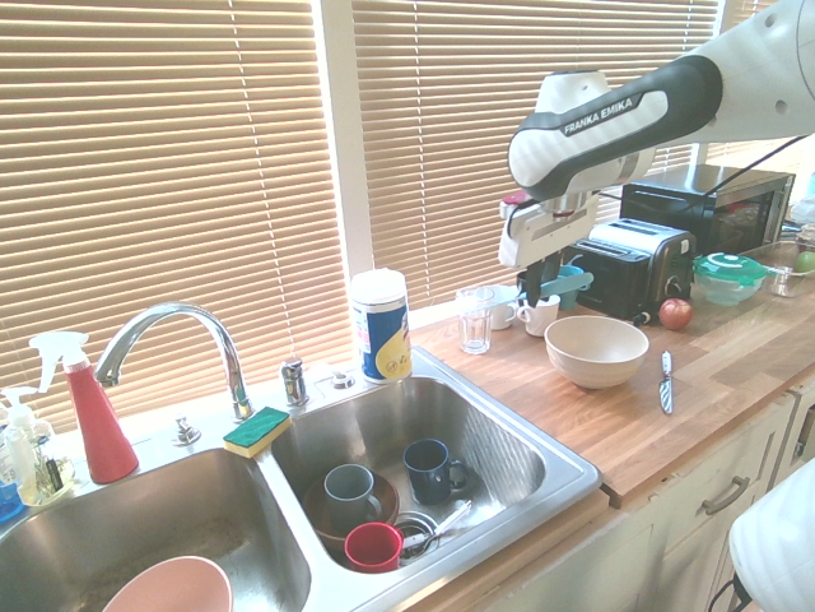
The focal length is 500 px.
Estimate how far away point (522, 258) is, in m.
0.719
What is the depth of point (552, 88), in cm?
63.6
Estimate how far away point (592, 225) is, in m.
0.807
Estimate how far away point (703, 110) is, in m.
0.409
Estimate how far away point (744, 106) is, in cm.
40.0
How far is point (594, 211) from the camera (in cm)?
78.8
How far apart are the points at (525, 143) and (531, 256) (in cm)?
20.5
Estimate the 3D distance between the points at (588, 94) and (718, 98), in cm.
23.0
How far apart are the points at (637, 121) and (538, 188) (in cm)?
13.7
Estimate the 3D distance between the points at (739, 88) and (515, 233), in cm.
32.8
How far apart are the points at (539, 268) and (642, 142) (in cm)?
32.8
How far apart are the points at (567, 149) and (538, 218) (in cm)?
18.3
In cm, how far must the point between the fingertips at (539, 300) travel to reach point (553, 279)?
4.2
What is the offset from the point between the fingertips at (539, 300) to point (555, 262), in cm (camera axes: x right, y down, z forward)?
1.6, -6.0, -3.8
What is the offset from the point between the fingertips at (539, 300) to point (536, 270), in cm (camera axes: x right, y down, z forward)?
-1.9, -4.5, -5.6
